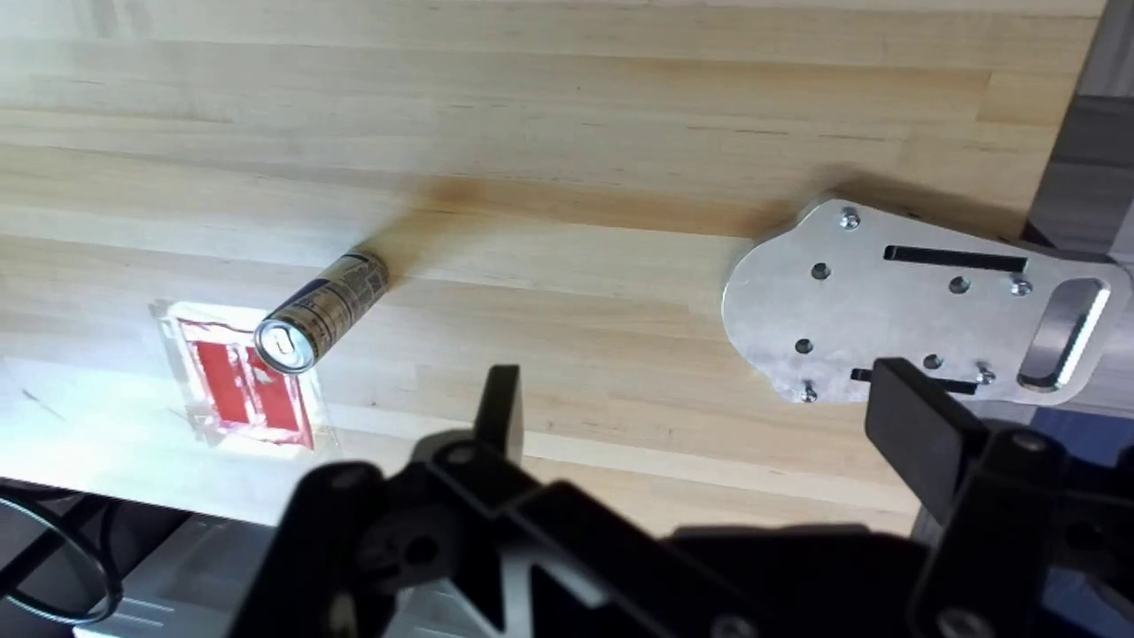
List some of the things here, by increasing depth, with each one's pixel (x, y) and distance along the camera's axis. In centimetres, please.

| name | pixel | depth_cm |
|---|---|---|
| silver metal plate | [812, 307] | 52.6 |
| red square marker | [247, 397] | 74.1 |

